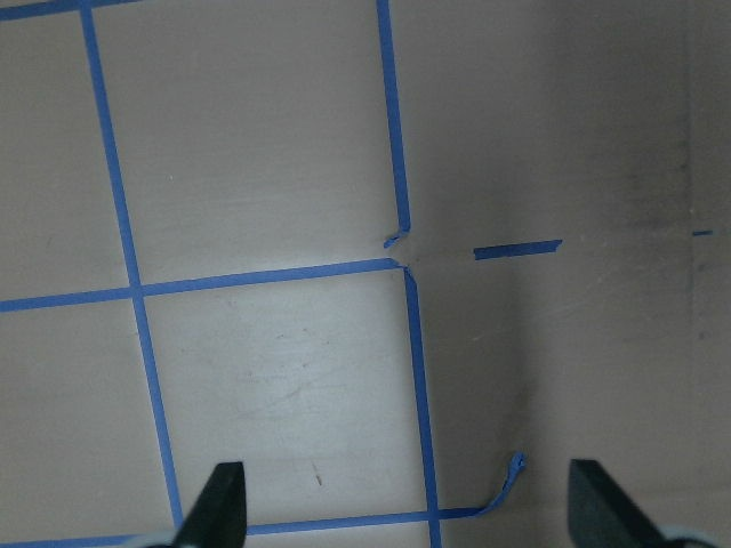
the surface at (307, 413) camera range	488 millimeters
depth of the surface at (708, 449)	478 millimeters
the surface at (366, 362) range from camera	478 millimeters
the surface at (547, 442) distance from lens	483 millimeters
